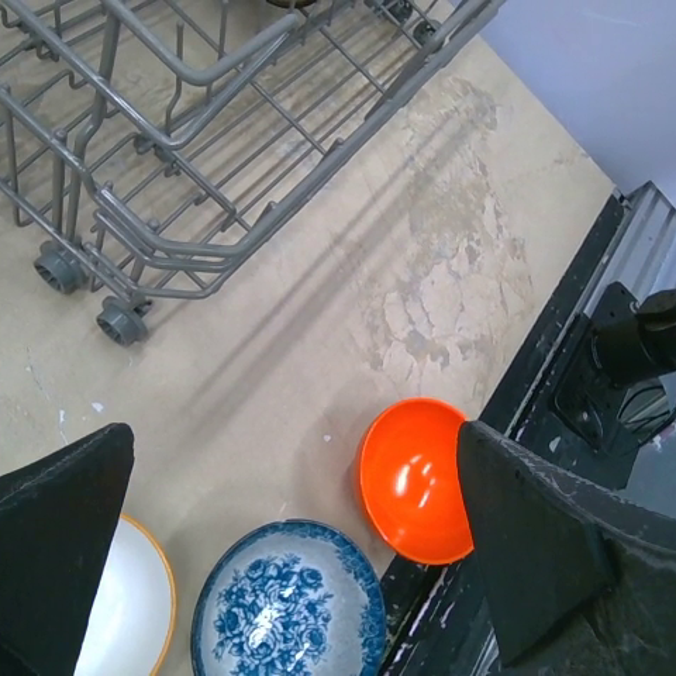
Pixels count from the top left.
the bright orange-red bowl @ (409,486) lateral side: right
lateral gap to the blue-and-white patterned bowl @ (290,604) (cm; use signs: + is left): 1.4
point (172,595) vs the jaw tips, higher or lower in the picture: lower
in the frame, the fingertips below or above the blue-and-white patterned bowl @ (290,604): above
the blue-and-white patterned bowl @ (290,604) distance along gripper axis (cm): 3.3
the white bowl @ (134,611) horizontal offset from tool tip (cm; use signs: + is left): 9.8
